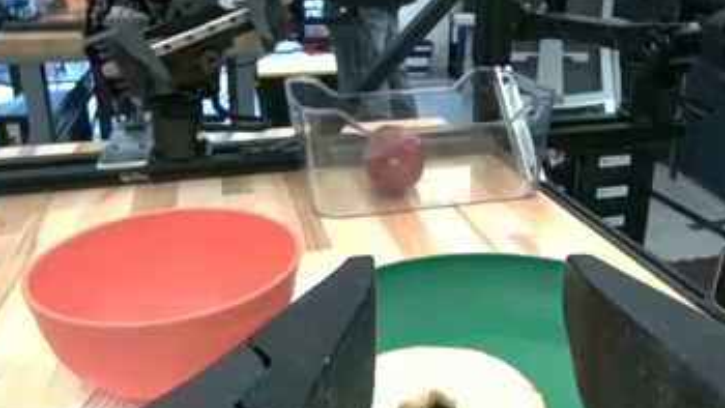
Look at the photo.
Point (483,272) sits 46.0 cm from the camera.
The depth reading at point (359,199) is 63.6 cm.
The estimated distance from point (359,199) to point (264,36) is 17.3 cm.
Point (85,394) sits 40.4 cm from the camera.
